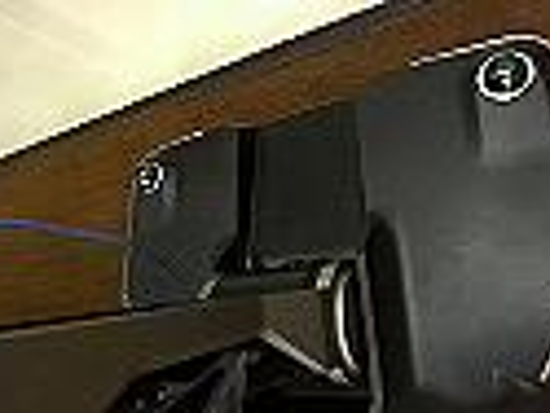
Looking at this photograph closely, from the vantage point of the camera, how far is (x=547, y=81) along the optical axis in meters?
0.389

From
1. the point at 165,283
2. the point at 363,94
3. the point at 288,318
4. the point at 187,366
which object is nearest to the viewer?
the point at 187,366

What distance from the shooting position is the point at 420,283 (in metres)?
0.409

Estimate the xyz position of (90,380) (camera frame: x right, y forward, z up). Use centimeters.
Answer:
(-7.8, 17.7, -7.4)

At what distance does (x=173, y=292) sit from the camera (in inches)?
24.15

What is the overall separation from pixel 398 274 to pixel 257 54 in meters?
0.643

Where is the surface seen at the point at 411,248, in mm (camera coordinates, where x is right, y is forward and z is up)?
(149, 422, -46)

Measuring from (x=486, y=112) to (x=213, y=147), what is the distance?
393 millimetres

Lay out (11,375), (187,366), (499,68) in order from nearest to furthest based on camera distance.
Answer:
1. (11,375)
2. (187,366)
3. (499,68)

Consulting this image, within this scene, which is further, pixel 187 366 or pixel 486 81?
pixel 486 81

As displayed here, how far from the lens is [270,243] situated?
56.8 centimetres

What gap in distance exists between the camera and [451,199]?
16.40 inches

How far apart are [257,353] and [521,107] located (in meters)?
0.362

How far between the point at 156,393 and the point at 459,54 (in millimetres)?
449

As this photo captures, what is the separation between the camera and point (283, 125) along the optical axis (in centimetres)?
62.9

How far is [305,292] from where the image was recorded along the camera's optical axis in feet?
1.174

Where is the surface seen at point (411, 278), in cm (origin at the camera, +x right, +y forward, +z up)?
(14.6, 41.4, -7.8)

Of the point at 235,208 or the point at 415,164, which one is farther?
the point at 235,208

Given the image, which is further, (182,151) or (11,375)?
(182,151)

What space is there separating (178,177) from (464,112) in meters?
0.439

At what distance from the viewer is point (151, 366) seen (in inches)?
7.85

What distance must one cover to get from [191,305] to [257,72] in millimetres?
699

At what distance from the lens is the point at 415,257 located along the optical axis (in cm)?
41.7
